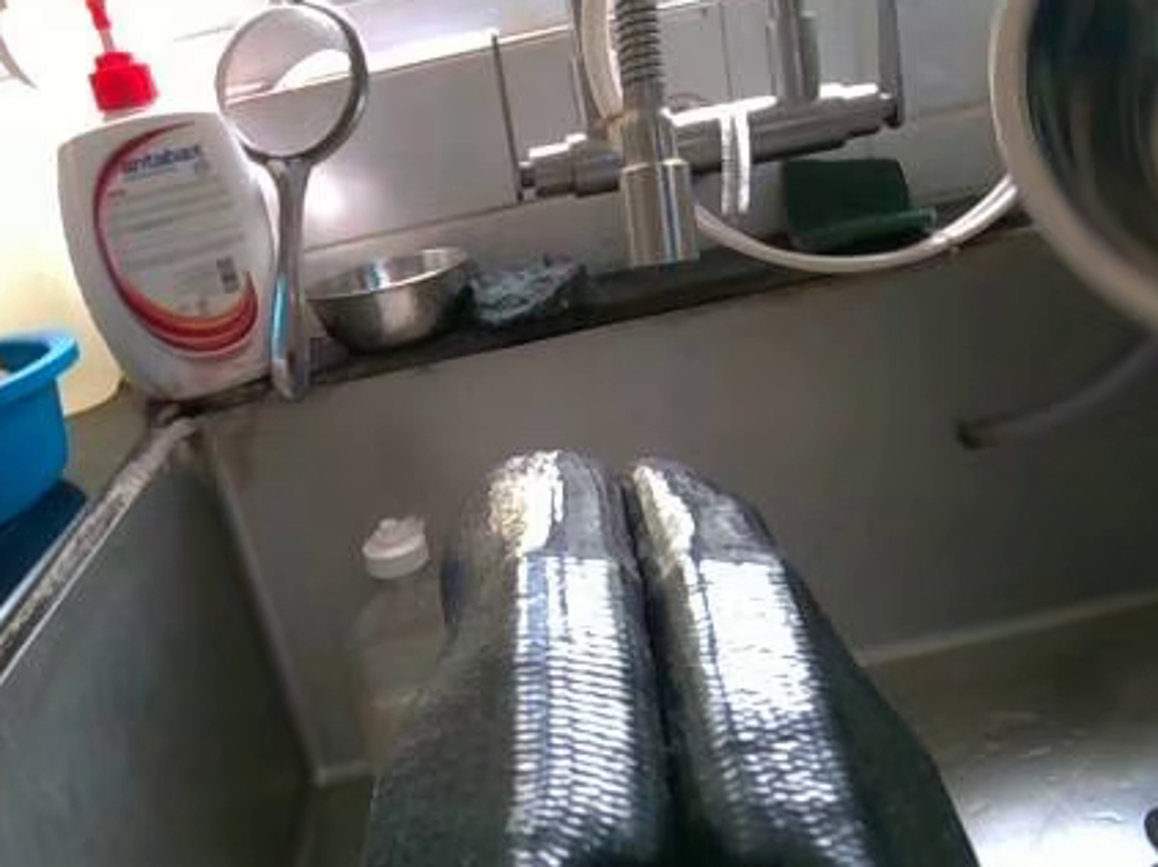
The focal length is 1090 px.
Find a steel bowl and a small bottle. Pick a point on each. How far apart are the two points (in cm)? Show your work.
Steel bowl: pixel (404, 297), depth ~ 53.0 cm
Small bottle: pixel (160, 198), depth ~ 50.7 cm
Offset across the image ~ 11.9 cm
Depth offset = 53.0 - 50.7 = 2.3 cm
Total distance = sqrt(offset across the image**2 + depth offset**2) = sqrt(11.9**2 + 2.3**2) = 12.1 cm
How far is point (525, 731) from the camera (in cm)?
6.0
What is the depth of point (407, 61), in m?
0.552
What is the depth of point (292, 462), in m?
0.551
